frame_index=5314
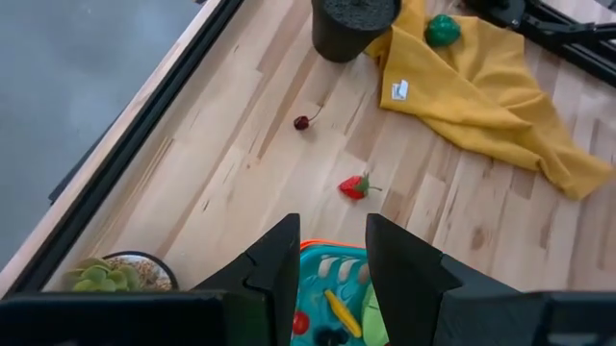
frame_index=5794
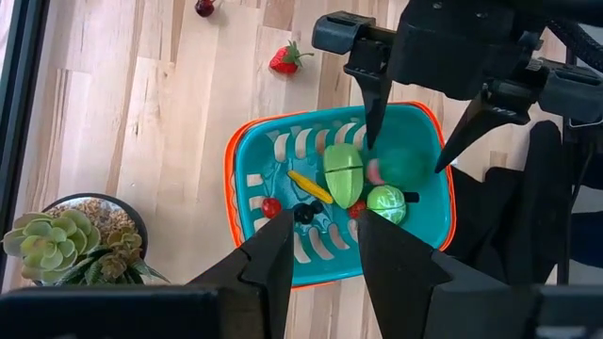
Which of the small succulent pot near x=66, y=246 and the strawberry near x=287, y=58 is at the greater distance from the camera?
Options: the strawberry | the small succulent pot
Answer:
the strawberry
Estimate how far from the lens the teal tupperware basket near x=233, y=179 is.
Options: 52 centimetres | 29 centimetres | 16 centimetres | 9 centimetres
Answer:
29 centimetres
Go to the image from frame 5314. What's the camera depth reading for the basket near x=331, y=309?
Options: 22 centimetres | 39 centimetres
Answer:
39 centimetres
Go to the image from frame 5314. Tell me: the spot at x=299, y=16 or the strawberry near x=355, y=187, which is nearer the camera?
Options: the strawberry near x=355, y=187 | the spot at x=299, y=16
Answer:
the strawberry near x=355, y=187
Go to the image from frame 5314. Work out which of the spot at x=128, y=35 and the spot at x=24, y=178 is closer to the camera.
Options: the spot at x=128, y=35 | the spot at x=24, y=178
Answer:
the spot at x=24, y=178
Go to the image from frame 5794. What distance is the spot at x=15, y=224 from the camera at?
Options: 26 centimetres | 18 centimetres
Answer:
26 centimetres
